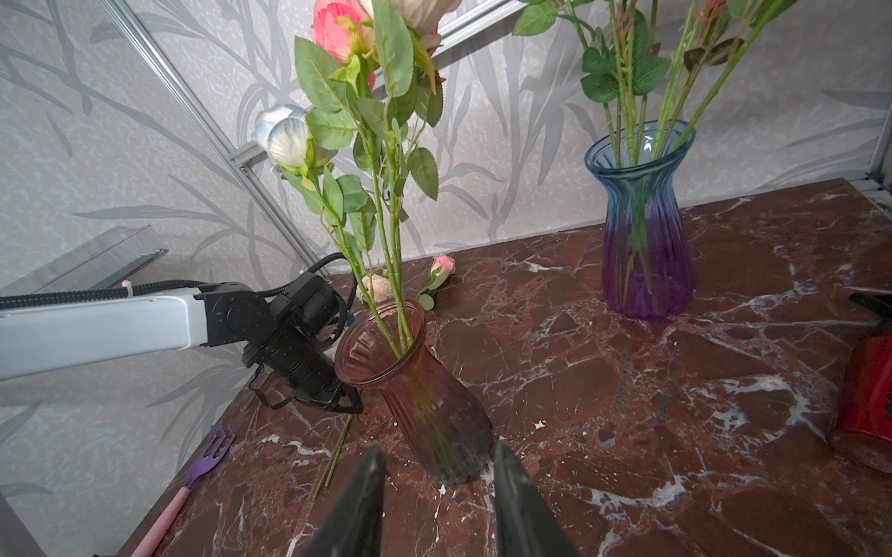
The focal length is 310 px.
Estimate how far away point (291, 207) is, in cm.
91.8
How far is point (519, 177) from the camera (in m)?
0.66
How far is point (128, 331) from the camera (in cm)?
31.0
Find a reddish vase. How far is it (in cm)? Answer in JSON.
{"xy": [416, 374], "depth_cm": 29.0}
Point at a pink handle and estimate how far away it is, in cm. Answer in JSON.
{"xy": [159, 528], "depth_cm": 52.9}
